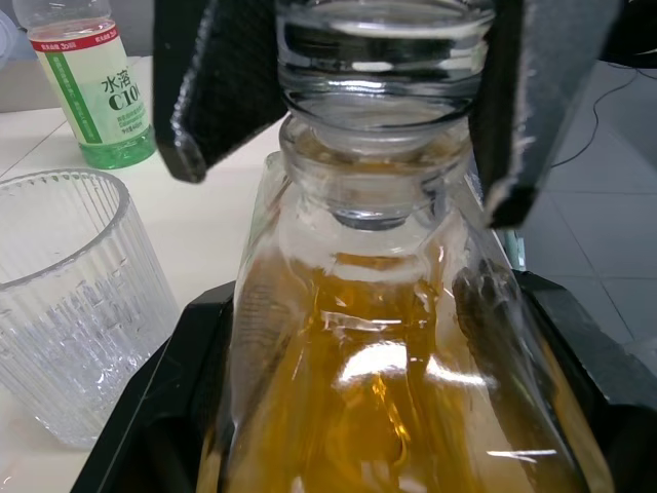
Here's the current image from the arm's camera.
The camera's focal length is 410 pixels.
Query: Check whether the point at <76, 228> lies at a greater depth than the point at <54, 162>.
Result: no
